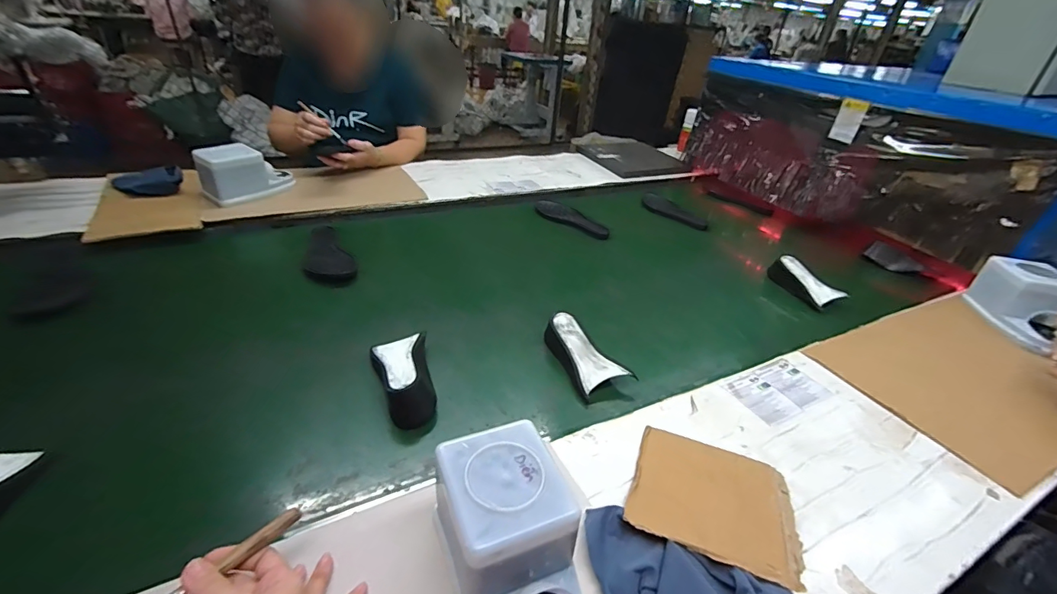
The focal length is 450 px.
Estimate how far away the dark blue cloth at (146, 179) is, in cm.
100.1
